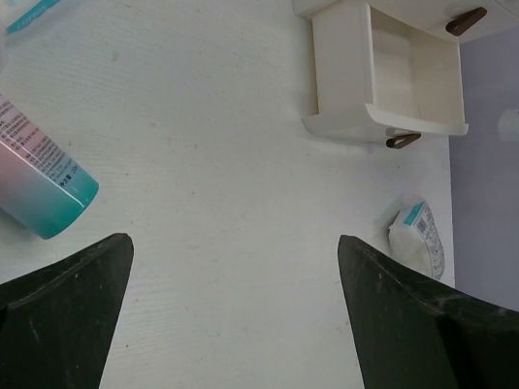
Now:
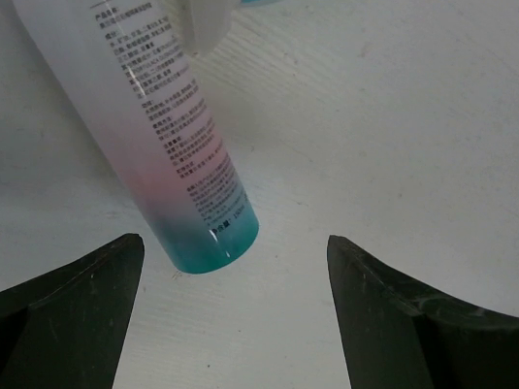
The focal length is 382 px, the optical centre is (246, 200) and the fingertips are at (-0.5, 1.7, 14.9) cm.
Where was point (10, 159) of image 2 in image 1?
out of view
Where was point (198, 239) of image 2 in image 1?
[51, 196]
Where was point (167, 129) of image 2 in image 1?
out of view
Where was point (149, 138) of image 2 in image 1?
out of view
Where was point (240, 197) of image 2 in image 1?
[70, 160]
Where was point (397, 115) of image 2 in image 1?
[161, 92]
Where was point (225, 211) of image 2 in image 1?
[63, 168]
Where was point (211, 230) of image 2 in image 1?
[59, 184]
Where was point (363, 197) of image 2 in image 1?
[170, 155]
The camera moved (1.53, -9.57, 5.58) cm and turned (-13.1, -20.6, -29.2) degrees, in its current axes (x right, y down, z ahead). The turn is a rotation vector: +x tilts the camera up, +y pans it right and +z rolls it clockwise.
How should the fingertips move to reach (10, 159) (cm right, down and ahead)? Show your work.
Match in image 1: out of view, so can't triangulate
Depth by eye ≈ 16.3 cm
Right of the camera = (x − centre x) × depth / focal length = (10 − 246) × 16.3 / 382 = -10.1 cm
Down from the camera = (y − centre y) × depth / focal length = (159 − 200) × 16.3 / 382 = -1.7 cm
From the fingertips = (right, down, depth) − fingertips = (-10.1, -1.7, 16.3) − (-0.5, 1.7, 14.9) = (-9.6, -3.4, 1.4) cm
Between the fingers? no
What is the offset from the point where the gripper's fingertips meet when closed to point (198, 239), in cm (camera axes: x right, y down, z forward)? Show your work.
Match in image 1: (51, 196)
Lens distortion: small
Without the rotation = (51, 196) rotated by (13.1, 20.6, 29.2) degrees = (239, 57)
Shift in y = 57 − 239 = -182 px
Pixels from centre = 57 − 200 = -143 px
Depth = (focal length × move down − pixels from centre × move ahead) / shift = (382 × (-9.57) − (-143) × 5.58) / (-182) = (-3655.74 − (-797.94)) / (-182) = -2857.8 / (-182) = 15.7 cm
Right of the camera = (x − centre x) × depth / focal length = (198 − 246) × 15.7 / 382 = -2.0 cm
Down from the camera = (y − centre y) × depth / focal length = (239 − 200) × 15.7 / 382 = 1.6 cm
From the fingertips = (right, down, depth) − fingertips = (-2.0, 1.6, 15.7) − (-0.5, 1.7, 14.9) = (-1.5, -0.1, 0.8) cm
Between the fingers? maybe
